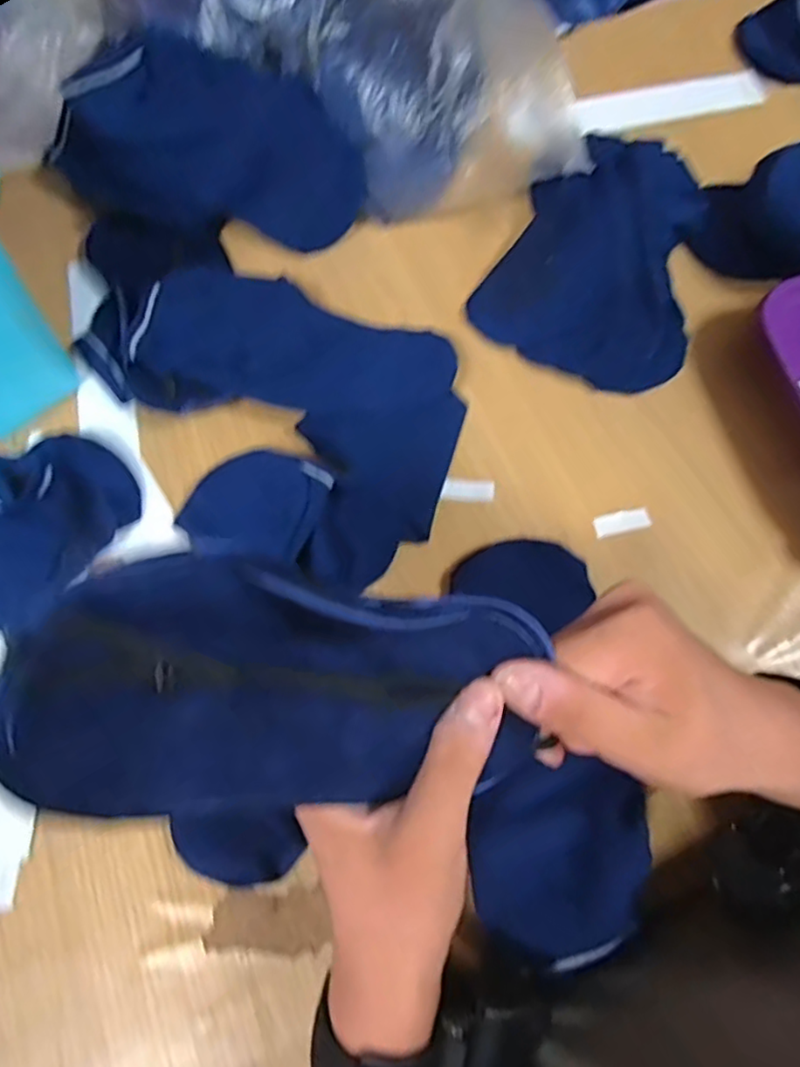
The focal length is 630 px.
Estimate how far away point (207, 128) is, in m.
0.39
